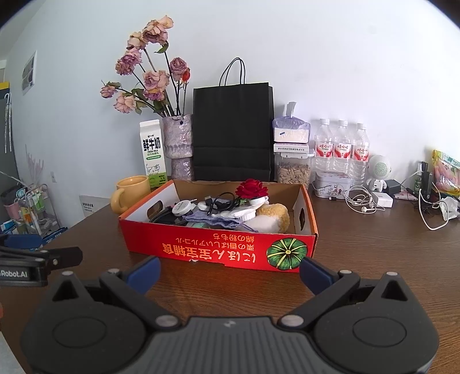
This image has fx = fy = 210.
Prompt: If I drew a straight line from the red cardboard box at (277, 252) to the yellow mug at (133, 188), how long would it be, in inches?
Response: Somewhere around 15.8 inches.

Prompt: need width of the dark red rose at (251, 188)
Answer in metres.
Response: 0.051 metres

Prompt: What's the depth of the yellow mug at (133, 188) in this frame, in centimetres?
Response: The yellow mug at (133, 188) sits about 51.3 centimetres away.

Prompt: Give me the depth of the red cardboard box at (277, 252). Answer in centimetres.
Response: About 29.7 centimetres.

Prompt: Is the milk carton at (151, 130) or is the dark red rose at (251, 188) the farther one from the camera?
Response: The milk carton is the more distant one.

